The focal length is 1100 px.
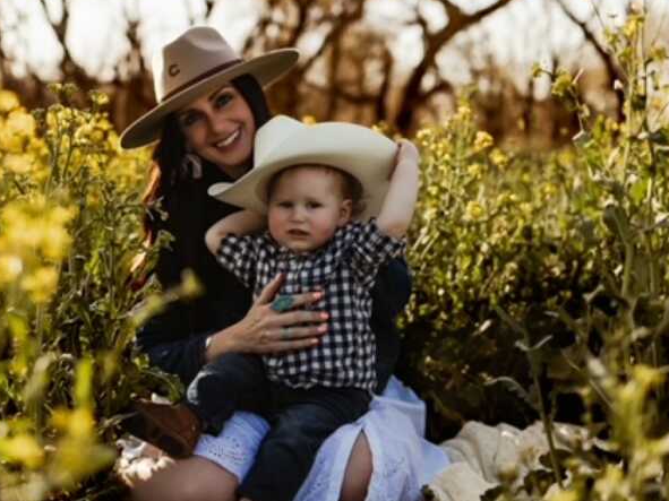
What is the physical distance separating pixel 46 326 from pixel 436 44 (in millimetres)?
19895

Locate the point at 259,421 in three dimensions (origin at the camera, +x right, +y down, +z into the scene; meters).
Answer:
(-0.19, 0.44, 2.80)

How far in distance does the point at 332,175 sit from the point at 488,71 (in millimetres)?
20300

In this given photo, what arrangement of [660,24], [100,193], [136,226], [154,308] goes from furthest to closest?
[136,226] → [100,193] → [660,24] → [154,308]

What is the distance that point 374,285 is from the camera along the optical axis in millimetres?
3057

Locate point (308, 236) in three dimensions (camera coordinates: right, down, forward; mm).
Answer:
(-68, -35, 2842)

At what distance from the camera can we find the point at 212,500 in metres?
2.63

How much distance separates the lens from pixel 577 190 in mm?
3585

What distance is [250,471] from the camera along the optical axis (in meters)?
2.62

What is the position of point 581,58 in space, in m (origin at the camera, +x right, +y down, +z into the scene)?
(4.49, -3.50, 20.26)

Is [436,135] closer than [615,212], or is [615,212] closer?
[615,212]

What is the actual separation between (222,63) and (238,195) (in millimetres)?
601

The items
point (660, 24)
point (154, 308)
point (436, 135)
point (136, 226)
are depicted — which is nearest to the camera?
point (154, 308)

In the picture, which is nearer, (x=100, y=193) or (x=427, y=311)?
(x=100, y=193)

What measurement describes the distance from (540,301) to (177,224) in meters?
1.36

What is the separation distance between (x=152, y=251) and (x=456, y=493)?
3.54 ft

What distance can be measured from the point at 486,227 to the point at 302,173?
122cm

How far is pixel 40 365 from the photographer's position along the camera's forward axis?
49.7 inches

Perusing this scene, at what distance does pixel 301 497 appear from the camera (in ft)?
8.83

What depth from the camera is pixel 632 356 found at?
7.58 ft

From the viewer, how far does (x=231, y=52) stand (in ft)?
11.4

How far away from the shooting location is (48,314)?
6.63 feet
